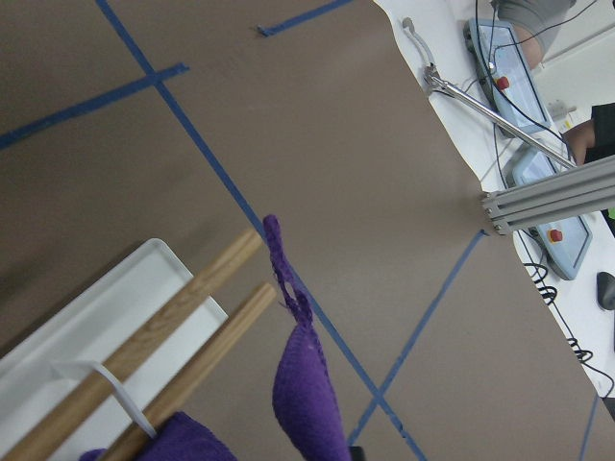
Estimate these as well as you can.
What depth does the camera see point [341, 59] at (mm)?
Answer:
The estimated depth of point [341, 59] from the camera is 601 mm.
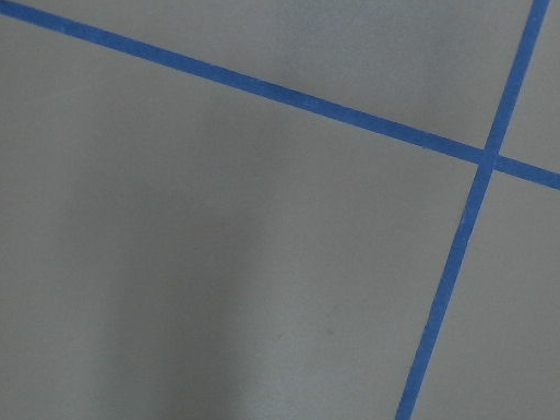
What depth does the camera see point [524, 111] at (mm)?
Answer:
The estimated depth of point [524, 111] from the camera is 329 mm.
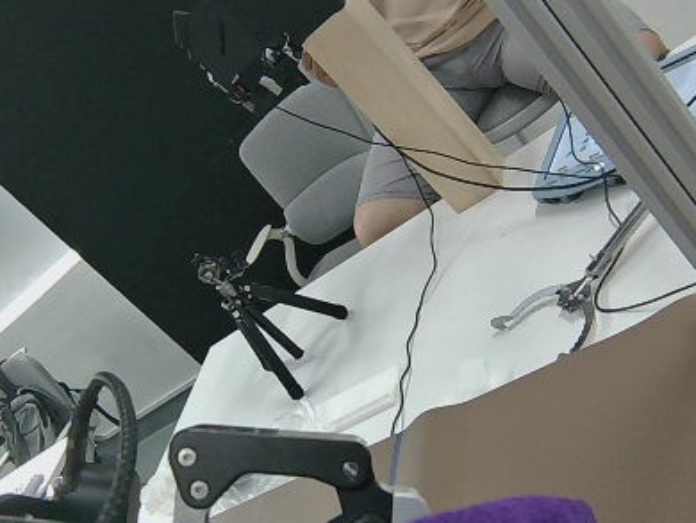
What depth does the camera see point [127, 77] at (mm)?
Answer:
The estimated depth of point [127, 77] from the camera is 2729 mm.
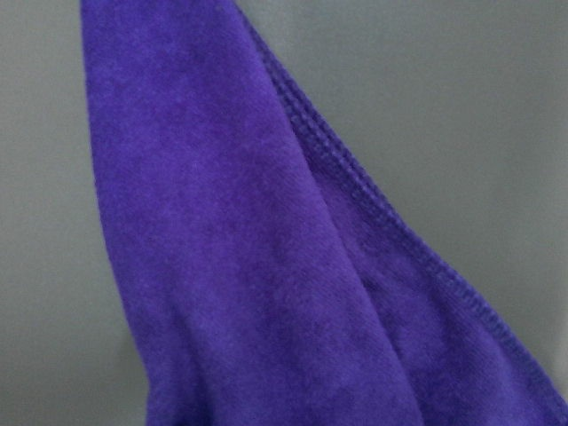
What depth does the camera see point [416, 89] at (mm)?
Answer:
The estimated depth of point [416, 89] from the camera is 147 mm.
